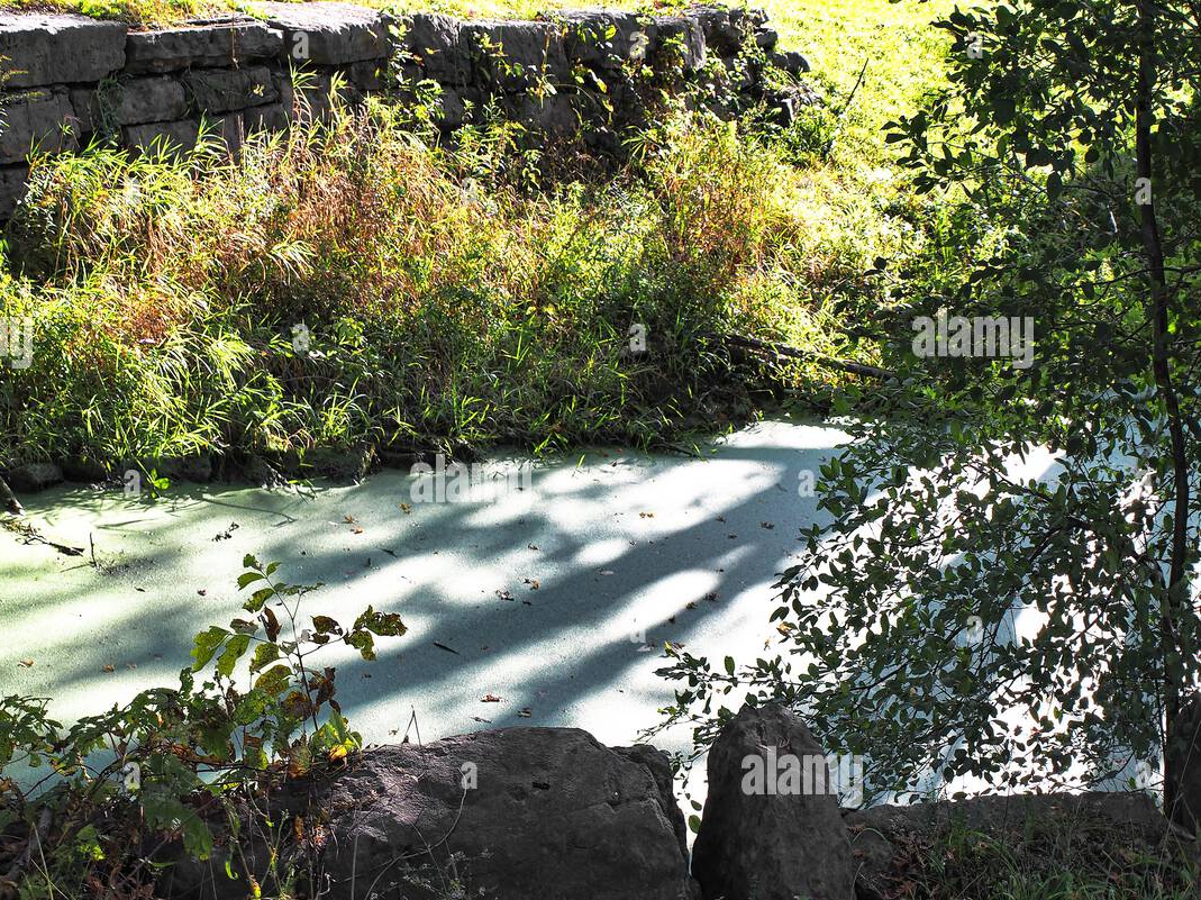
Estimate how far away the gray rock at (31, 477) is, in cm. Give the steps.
Endpoints: (7, 482), (62, 471)
Real span ≈ 22.1 cm
Apparent span = √((62 - 7)² + (482 - 471)²) = 56 px
Focal length ≈ 1440 px
Depth = focal length · real span / apparent span = 1440 · 22.1 / 56 = 568.3 cm
